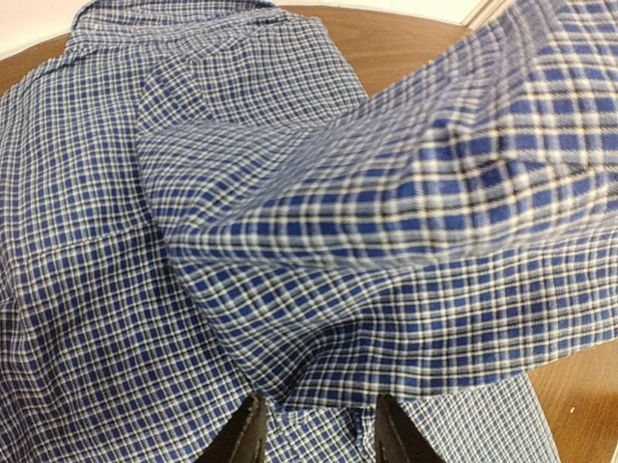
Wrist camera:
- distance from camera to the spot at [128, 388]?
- 12.0 cm
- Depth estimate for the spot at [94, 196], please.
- 12.9 cm
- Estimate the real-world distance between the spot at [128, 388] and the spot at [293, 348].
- 8.1 cm
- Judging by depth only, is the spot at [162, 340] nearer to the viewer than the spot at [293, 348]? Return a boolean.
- false
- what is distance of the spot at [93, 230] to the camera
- 12.5 cm
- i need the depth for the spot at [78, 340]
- 11.8 cm
